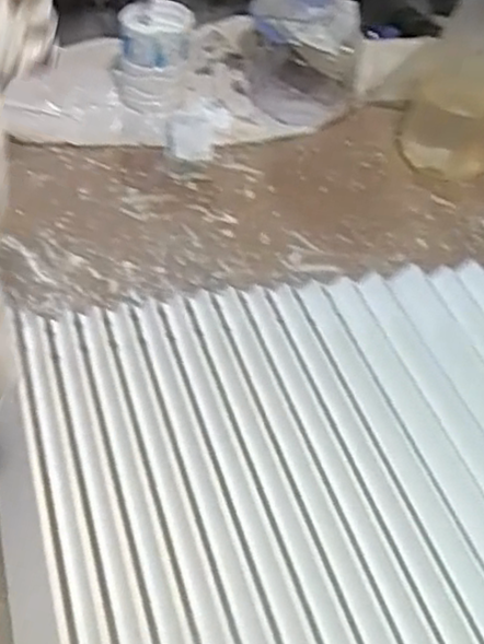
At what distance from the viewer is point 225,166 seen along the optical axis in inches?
26.79

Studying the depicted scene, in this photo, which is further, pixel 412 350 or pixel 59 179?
pixel 59 179

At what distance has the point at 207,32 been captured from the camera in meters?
0.796

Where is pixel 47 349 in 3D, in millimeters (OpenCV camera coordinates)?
(-123, 16, 473)

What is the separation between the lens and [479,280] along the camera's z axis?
56.9 cm

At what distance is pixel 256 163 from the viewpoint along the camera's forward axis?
69.0 centimetres

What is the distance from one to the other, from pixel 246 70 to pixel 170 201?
20.3 centimetres

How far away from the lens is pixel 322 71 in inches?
27.93

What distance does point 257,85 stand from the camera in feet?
2.464

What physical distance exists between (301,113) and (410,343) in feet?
1.010

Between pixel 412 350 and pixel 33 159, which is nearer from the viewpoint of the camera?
pixel 412 350

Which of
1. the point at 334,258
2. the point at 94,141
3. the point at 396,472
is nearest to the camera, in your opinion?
the point at 396,472

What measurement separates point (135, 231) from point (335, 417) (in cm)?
23.7

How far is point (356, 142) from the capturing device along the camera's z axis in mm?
727

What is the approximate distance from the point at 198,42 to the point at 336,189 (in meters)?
0.250

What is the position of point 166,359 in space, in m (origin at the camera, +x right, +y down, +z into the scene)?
(-0.048, 0.022, 0.481)

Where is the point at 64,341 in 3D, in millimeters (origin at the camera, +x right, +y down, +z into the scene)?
(-113, 12, 478)

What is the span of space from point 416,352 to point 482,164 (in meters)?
0.260

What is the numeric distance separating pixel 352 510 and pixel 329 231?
0.264 m

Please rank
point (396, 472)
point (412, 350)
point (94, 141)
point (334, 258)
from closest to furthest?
point (396, 472) → point (412, 350) → point (334, 258) → point (94, 141)

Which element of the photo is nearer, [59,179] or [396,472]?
[396,472]

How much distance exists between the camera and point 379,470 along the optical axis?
1.492ft

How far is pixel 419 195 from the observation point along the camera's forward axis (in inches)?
26.61
